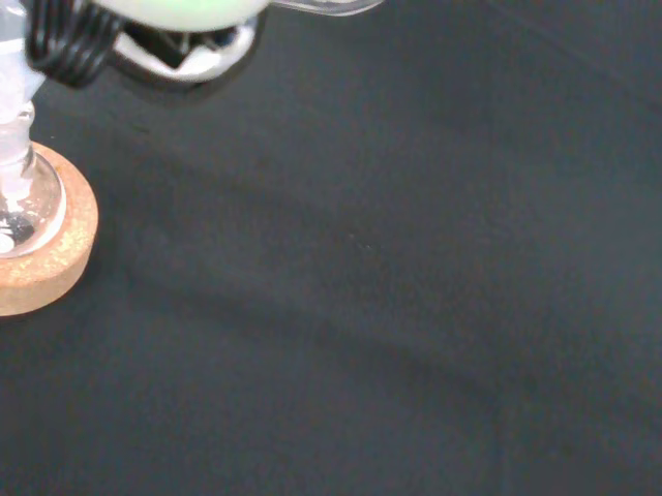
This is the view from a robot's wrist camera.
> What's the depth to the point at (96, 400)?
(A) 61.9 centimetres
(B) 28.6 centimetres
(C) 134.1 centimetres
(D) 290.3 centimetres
(B)
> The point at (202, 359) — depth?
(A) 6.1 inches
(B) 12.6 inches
(B)
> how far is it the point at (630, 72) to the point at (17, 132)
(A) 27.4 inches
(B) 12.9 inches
(A)
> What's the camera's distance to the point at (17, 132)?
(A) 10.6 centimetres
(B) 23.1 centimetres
(B)
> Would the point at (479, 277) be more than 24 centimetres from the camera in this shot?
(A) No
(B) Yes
(B)
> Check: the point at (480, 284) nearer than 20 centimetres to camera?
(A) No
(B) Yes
(A)
